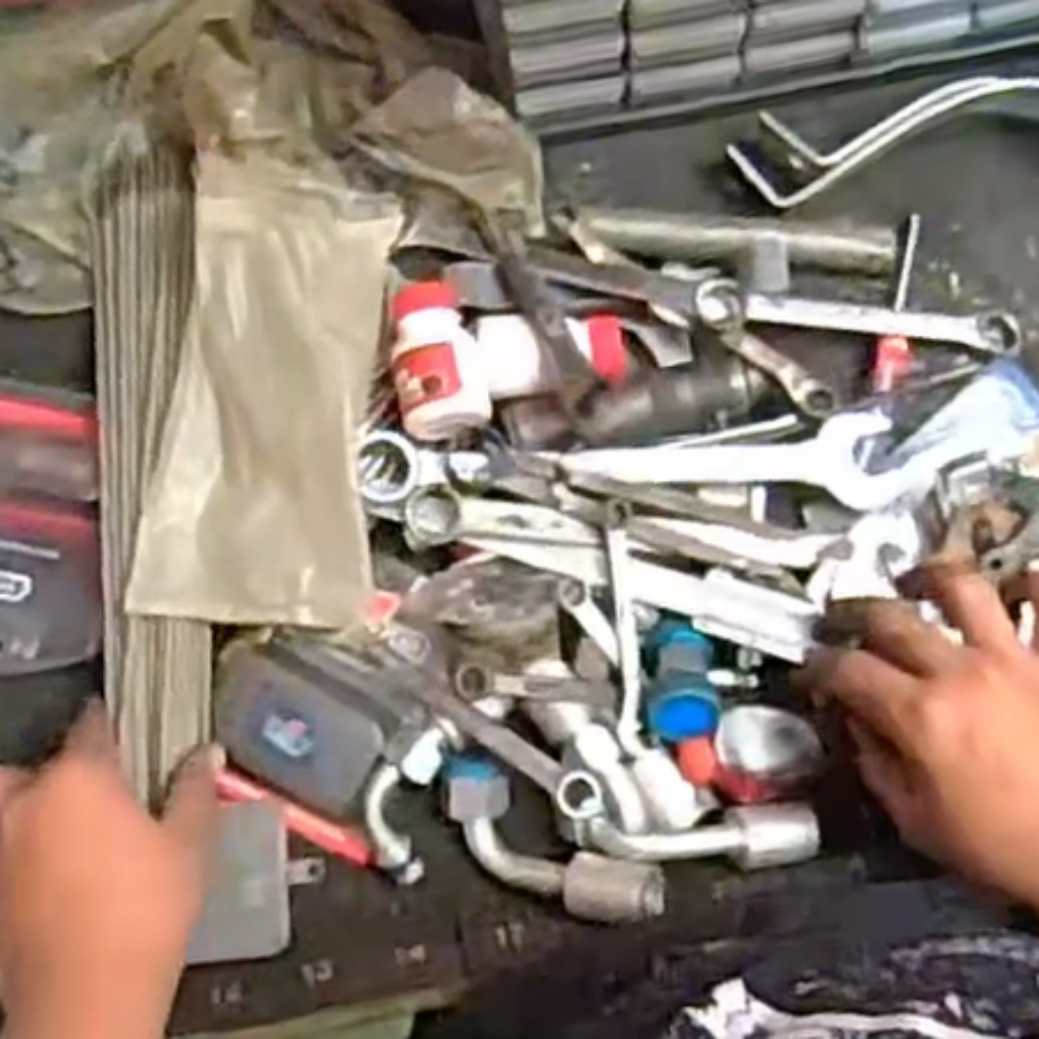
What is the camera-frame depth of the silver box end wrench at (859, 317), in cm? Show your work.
Edges: (697, 301), (1019, 338)
Real size parallel to the image plane ~ 15.5 cm
Apparent size = sqrt((1019 - 697)**2 + (338 - 301)**2) = 324 px
Focal length ~ 1460 px
Depth = focal length * real size / apparent size = 1460 * 15.5 / 324 = 69.8 cm
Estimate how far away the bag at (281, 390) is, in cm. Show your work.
Edges: (298, 164), (243, 625)
Real size parallel to the image plane ~ 21.5 cm
Apparent size = sqrt((298 - 243)**2 + (625 - 164)**2) = 464 px
Depth = focal length * real size / apparent size = 1460 * 21.5 / 464 = 67.7 cm
